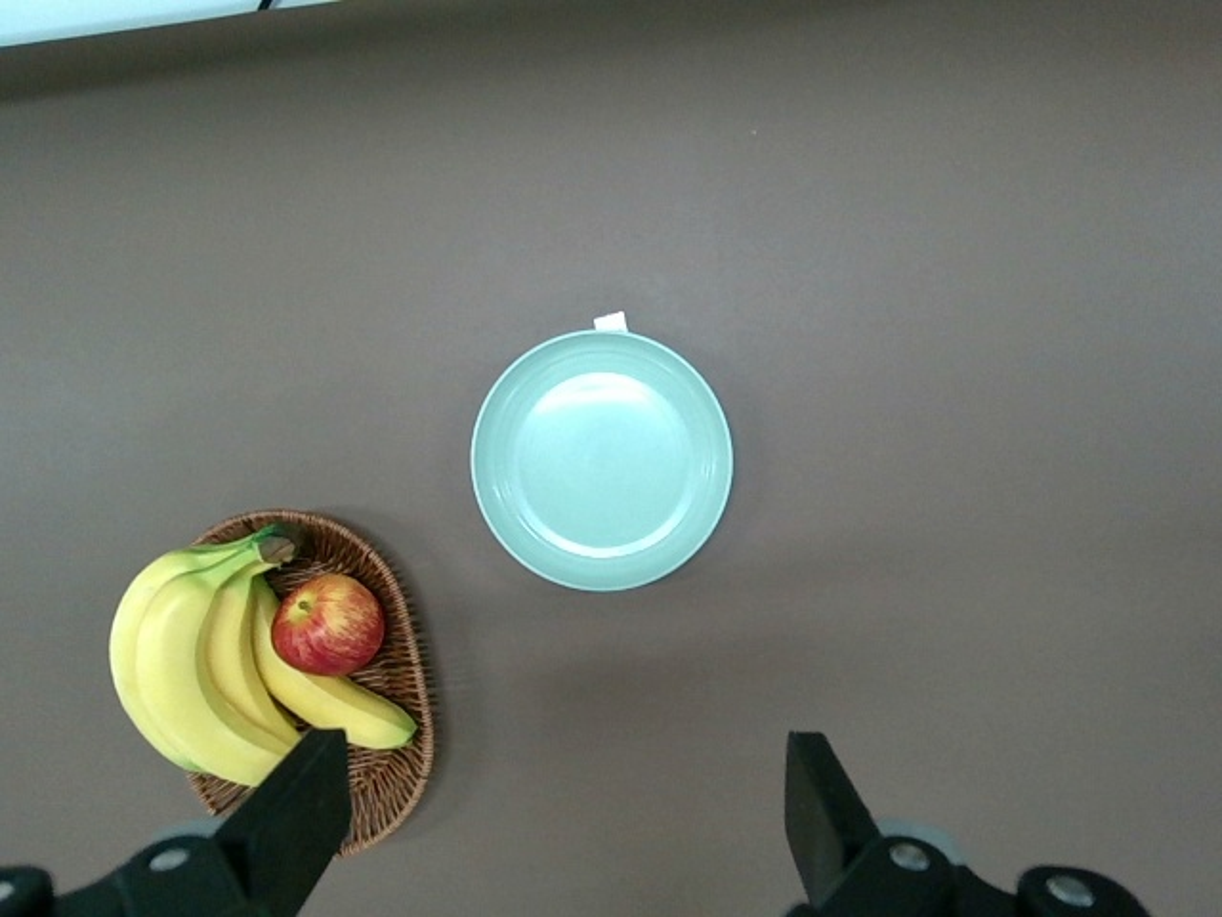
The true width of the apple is 74 mm.
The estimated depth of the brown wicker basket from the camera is 591 mm.
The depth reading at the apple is 531 mm.
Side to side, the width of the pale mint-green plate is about 197 mm.
